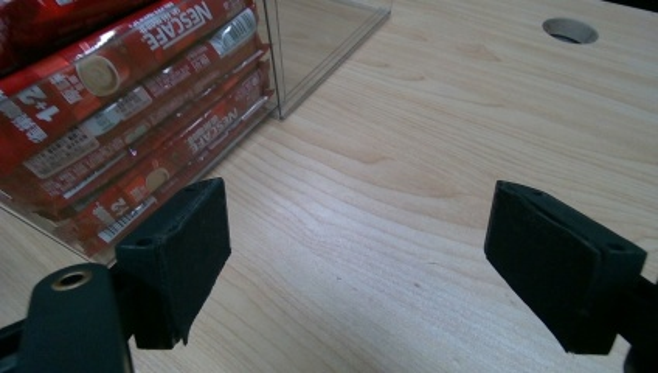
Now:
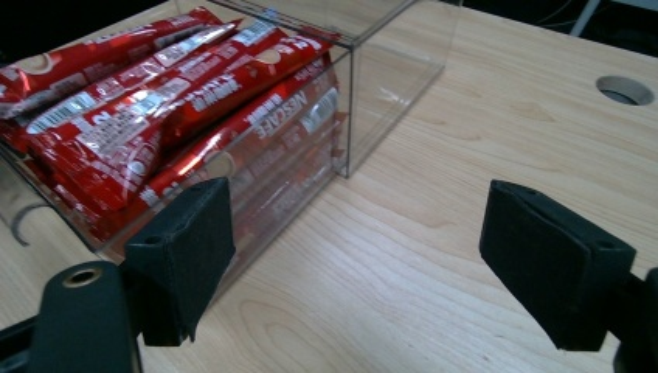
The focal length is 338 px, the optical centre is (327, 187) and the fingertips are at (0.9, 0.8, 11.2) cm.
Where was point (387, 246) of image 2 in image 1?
[320, 183]
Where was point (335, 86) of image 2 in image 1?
[251, 7]
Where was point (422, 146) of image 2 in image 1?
[364, 88]
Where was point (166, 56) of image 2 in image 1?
out of view
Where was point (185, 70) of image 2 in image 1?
out of view
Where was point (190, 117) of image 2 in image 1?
[49, 11]
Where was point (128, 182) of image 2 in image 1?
out of view
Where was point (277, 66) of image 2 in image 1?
out of view
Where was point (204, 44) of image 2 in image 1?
out of view
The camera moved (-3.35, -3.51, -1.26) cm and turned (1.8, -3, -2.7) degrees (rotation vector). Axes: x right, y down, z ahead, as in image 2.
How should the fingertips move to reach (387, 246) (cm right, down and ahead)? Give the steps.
Same point in image 1: (320, 183)
Lens distortion: small
With the camera's turn undone = (320, 183) rotated by (-1.8, 3, 2.7) degrees = (338, 194)
Parallax in y = 194 − 246 = -52 px
Pixels from centre = 194 − 187 = 7 px
Depth = (focal length × move down − pixels from centre × move ahead) / parallax = (338 × (-3.51) − 7 × (-1.26)) / (-52) = (-1186.38 − (-8.82)) / (-52) = -1177.56 / (-52) = 22.6 cm
Right of the camera = (x − centre x) × depth / focal length = (387 − 327) × 22.6 / 338 = 4.0 cm
Down from the camera = (y − centre y) × depth / focal length = (246 − 187) × 22.6 / 338 = 3.9 cm
Offset = (right, down, depth) − fingertips = (4.0, 3.9, 22.6) − (0.9, 0.8, 11.2) = (3.1, 3.1, 11.4) cm
If I closed now, would that point be between the fingertips? no
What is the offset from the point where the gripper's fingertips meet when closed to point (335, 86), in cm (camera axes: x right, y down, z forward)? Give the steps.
Same point in image 1: (251, 7)
Lens distortion: small
With the camera's turn undone = (251, 7) rotated by (-1.8, 3, 2.7) degrees = (279, 19)
Parallax in y = 19 − 86 = -67 px
Pixels from centre = 19 − 187 = -168 px
Depth = (focal length × move down − pixels from centre × move ahead) / parallax = (338 × (-3.51) − (-168) × (-1.26)) / (-67) = (-1186.38 − 211.68) / (-67) = -1398.06 / (-67) = 20.9 cm
Right of the camera = (x − centre x) × depth / focal length = (335 − 327) × 20.9 / 338 = 0.5 cm
Down from the camera = (y − centre y) × depth / focal length = (86 − 187) × 20.9 / 338 = -6.2 cm
Offset = (right, down, depth) − fingertips = (0.5, -6.2, 20.9) − (0.9, 0.8, 11.2) = (-0.4, -7.0, 9.7) cm
If I closed now, would that point be between the fingertips? no
